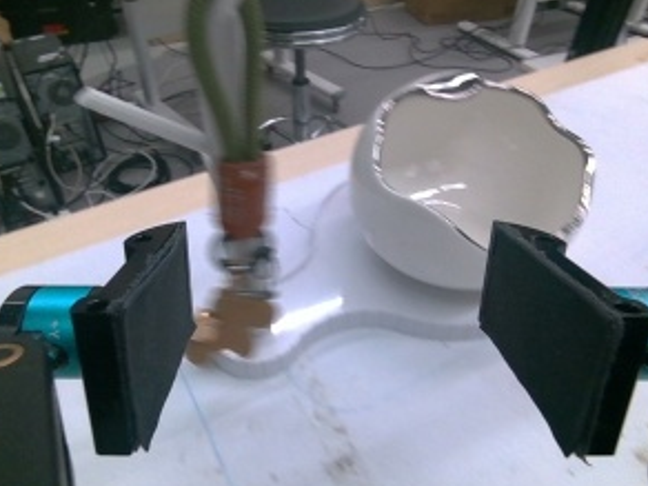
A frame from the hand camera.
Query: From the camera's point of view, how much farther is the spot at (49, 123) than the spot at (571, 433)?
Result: 127.6 cm
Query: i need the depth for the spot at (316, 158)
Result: 45.6 cm
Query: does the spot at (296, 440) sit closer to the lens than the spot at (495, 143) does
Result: yes
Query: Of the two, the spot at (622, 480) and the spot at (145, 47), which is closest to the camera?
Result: the spot at (622, 480)
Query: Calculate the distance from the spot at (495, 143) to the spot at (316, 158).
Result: 17.8 cm
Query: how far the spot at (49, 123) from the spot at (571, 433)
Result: 157.4 cm
